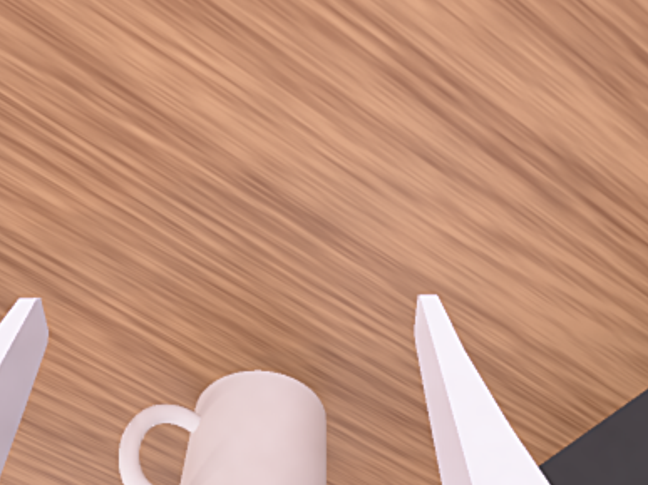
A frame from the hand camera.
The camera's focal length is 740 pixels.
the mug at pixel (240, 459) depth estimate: 36.0 cm
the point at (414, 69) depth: 31.2 cm
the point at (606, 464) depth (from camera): 84.8 cm
